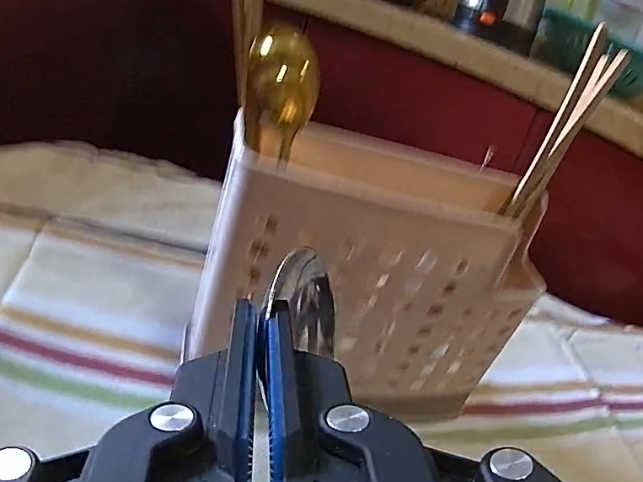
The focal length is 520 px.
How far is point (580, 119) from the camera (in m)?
0.27
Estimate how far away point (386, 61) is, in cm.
70.5
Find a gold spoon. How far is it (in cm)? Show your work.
Position in the image: (283, 61)
Edges: (250, 95), (318, 90)
Size in the image = √((318 - 250)² + (95 - 90)²) = 68 px
True size ≈ 3.2 cm
Depth = focal length · true size / size in the image = 520 · 3.2 / 68 = 24.5 cm
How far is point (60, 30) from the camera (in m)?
0.80
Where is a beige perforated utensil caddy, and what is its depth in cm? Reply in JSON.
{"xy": [432, 274], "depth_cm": 23.2}
